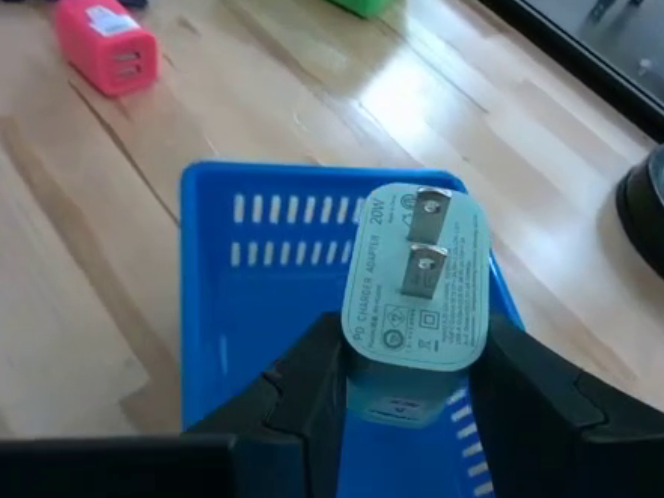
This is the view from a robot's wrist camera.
Where in the image can you see the pale blue charger? Not visible? Then just say "N/A". -> (419, 295)
How far off is the spot at (435, 211) from whoever took this picture? A rough figure will do. Don't use digits. -> ten centimetres
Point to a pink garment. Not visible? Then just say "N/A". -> N/A
